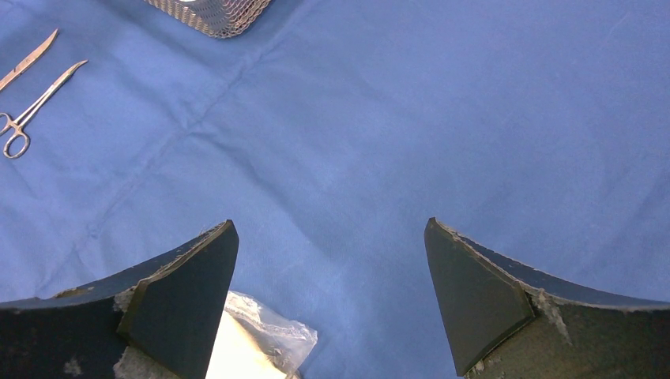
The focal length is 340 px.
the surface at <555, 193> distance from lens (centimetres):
26
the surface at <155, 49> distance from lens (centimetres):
35
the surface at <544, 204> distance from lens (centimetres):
25
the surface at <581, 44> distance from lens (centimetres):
28
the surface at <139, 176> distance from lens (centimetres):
31
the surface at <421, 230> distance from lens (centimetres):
26
